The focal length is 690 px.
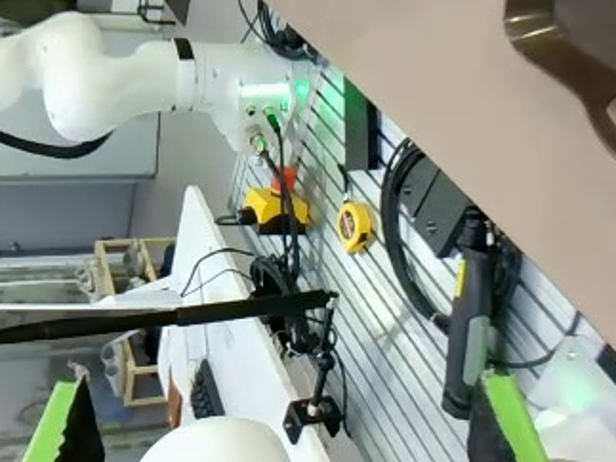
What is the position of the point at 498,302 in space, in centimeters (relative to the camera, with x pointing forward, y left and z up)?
(68.6, -19.5, -7.3)

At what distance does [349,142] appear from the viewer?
0.927m

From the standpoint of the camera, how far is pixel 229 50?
3.446ft

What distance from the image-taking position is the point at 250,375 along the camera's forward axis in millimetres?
1145

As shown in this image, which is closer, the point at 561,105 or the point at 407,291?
the point at 561,105

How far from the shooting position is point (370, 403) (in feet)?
3.057

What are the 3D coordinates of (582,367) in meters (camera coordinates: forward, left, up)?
(0.588, -0.250, -0.124)

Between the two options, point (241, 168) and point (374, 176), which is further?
point (241, 168)

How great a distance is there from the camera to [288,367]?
1.101 m

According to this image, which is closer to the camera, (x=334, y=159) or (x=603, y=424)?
(x=603, y=424)

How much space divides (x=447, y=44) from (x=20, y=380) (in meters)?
3.237

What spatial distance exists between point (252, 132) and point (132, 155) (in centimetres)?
341.7

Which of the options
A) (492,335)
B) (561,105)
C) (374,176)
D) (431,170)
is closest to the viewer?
(561,105)

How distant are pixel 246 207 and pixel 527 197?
0.671 m

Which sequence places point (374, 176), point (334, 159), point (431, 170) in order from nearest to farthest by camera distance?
point (431, 170) < point (374, 176) < point (334, 159)

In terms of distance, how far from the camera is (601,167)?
0.398 m

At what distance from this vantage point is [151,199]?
4.560 m

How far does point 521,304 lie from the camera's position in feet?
2.197

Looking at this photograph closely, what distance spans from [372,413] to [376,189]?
0.304 m

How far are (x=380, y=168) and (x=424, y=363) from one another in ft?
0.836

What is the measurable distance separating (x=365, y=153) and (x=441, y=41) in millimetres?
371

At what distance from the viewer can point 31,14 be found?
363.1 centimetres

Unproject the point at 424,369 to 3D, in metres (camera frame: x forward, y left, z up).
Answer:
(0.821, -0.142, -0.168)
